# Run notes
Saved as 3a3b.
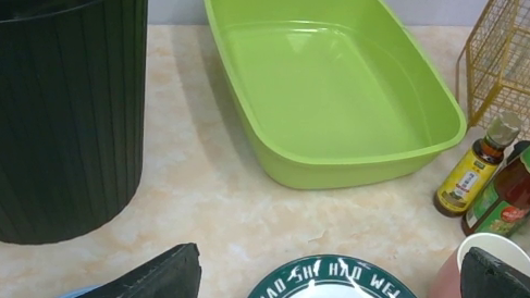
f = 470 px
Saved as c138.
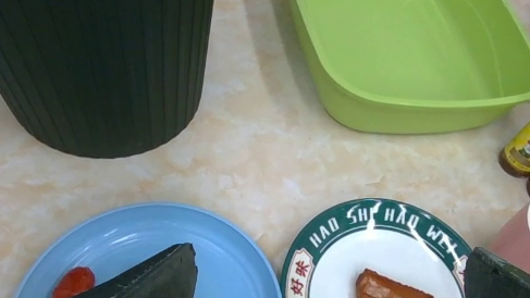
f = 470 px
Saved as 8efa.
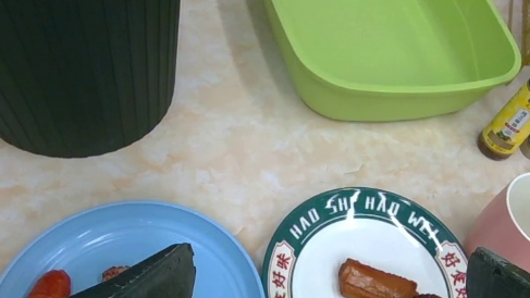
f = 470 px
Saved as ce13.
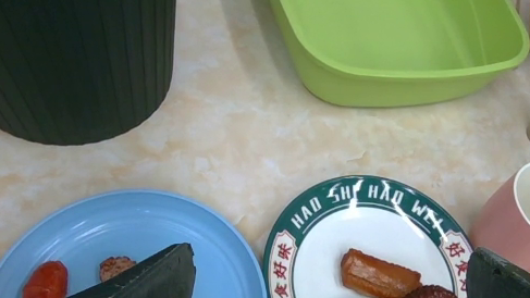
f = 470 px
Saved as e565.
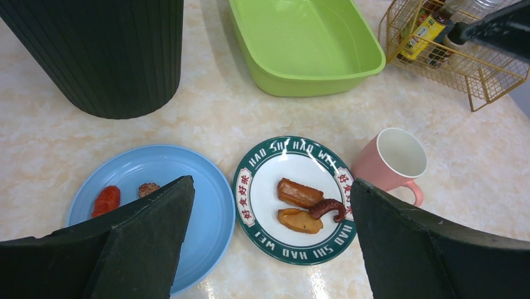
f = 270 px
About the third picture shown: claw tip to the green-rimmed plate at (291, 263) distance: 27.0cm
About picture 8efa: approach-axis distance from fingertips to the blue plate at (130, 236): 14.7cm
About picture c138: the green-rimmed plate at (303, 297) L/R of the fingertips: left
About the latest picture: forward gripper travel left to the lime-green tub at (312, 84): 30.6cm
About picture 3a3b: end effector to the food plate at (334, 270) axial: 17.5cm
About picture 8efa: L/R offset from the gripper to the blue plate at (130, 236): 16.4cm left
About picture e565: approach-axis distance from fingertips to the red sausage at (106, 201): 8.3cm
